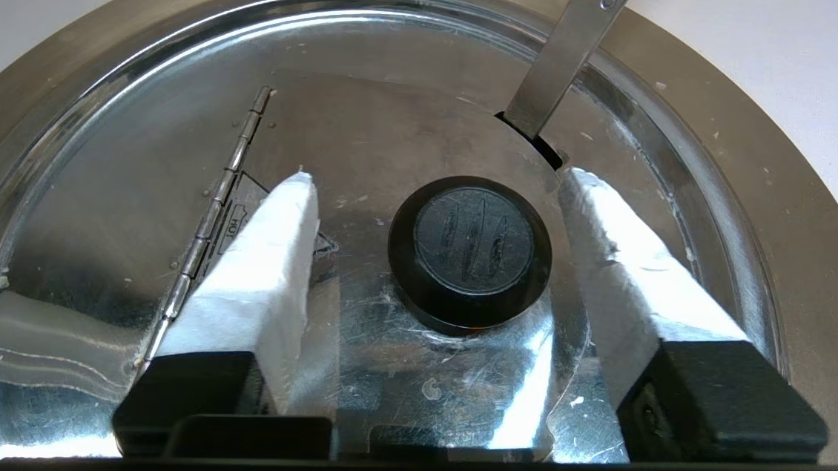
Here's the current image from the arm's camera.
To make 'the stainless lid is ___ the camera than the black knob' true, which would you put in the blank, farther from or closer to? farther from
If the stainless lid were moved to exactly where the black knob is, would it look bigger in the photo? yes
